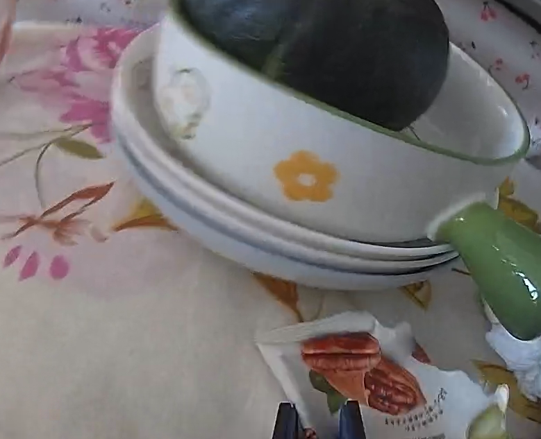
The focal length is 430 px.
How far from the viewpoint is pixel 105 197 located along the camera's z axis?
174mm

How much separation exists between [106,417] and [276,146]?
0.09 m

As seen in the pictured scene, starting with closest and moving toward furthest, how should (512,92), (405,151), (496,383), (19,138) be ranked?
(405,151) < (496,383) < (19,138) < (512,92)

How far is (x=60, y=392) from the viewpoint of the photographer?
0.374 feet

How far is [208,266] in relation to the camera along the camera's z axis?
0.531 ft

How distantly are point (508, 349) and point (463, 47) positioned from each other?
228mm

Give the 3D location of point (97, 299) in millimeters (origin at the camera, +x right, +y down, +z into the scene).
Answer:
(-61, 25, 140)

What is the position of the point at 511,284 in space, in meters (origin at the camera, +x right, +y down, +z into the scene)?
(0.070, 0.017, 0.110)

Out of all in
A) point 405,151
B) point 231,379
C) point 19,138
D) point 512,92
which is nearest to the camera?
point 405,151

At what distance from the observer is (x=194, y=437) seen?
4.52 inches

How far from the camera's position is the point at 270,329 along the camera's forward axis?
14.9 centimetres

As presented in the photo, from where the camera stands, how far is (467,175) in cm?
11.9

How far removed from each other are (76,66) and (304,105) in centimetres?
20.2

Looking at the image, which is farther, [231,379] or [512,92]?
[512,92]

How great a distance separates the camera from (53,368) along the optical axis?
11.9 centimetres

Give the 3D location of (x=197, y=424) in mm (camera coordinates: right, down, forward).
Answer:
(-24, 61, 118)

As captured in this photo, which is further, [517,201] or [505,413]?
[517,201]

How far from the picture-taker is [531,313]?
10.5 centimetres

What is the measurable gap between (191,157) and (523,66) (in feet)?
0.93

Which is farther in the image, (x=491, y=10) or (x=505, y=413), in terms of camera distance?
(x=491, y=10)

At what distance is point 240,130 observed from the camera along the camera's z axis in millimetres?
120

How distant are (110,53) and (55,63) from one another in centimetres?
3.8

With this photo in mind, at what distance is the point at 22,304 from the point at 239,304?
0.263ft
